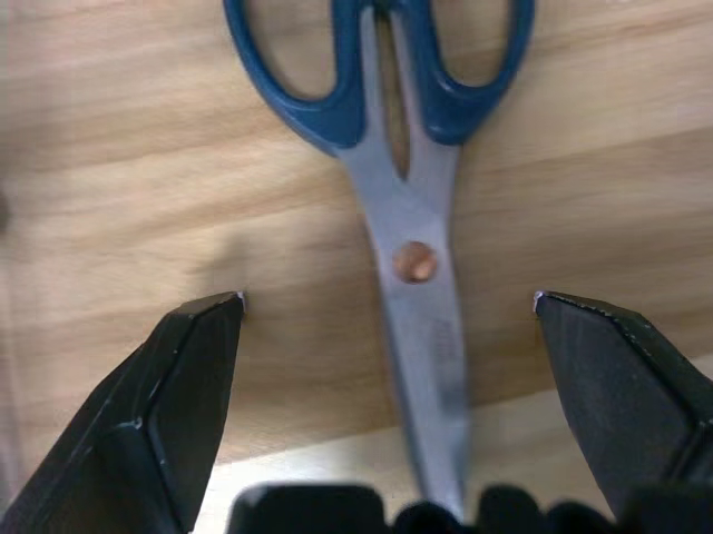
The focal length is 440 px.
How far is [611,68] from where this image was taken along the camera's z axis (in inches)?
4.43

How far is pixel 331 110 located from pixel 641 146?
0.261ft

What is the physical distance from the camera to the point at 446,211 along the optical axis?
10.4 centimetres

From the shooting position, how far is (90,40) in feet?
0.36

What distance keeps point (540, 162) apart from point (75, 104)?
0.390 ft

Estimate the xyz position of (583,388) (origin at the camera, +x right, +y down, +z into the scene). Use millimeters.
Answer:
(44, 23, 85)

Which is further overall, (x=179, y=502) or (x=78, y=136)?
(x=78, y=136)

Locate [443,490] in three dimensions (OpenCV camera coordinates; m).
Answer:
(0.020, 0.051, 0.100)

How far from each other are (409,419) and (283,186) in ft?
0.21

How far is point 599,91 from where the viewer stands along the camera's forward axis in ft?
0.37

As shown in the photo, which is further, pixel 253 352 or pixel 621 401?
pixel 253 352

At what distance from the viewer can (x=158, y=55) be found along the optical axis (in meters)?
0.11

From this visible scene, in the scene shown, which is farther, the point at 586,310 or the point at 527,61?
the point at 527,61

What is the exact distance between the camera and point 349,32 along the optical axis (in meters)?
0.10

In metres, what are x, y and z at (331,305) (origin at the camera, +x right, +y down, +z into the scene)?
(-0.006, 0.009, 0.107)

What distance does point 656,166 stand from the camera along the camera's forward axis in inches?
4.37

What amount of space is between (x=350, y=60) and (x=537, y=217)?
0.06m

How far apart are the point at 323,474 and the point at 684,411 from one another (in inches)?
2.98

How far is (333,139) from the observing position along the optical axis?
103 millimetres

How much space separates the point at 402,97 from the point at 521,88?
0.105ft

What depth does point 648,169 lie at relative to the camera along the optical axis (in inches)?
4.37
